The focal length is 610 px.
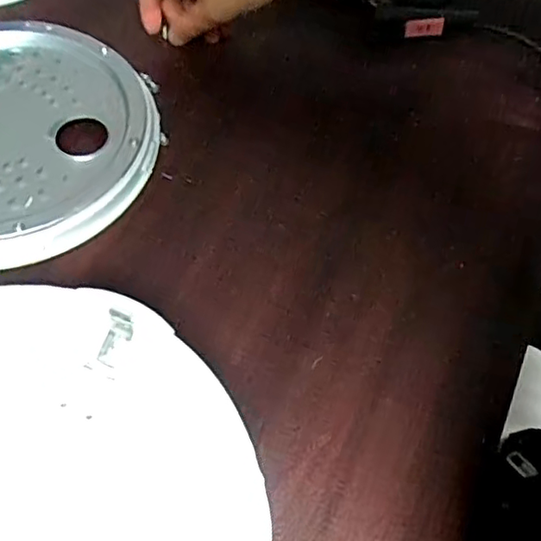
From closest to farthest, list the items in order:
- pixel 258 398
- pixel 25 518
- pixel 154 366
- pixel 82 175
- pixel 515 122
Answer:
pixel 25 518 → pixel 154 366 → pixel 258 398 → pixel 82 175 → pixel 515 122

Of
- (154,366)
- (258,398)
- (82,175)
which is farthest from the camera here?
(82,175)

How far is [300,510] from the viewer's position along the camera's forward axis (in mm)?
301

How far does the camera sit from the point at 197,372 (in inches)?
11.07

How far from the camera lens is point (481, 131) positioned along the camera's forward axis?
46.2 cm

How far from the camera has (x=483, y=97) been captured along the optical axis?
440 millimetres

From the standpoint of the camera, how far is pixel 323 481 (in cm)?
30.9

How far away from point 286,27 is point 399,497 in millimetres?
324

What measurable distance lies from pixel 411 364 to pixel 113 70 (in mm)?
276

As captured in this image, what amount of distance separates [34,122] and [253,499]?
279mm

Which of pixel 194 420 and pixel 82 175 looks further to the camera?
pixel 82 175

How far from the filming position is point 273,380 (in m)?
0.326

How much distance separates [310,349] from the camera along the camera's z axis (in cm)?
34.2

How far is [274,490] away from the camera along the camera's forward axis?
0.303 m

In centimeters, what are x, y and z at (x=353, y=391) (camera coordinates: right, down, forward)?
(4.3, 6.3, 33.2)

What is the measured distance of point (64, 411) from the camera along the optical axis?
0.279 metres

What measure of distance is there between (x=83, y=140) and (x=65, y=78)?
0.204ft

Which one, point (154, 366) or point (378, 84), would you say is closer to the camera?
point (154, 366)

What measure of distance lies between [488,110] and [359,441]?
26.5cm

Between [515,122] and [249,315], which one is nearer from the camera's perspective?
[249,315]

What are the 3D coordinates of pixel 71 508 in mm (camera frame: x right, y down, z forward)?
(-85, 101, 262)

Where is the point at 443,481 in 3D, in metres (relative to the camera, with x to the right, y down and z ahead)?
(0.087, 0.106, 0.322)

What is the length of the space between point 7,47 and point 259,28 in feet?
0.612
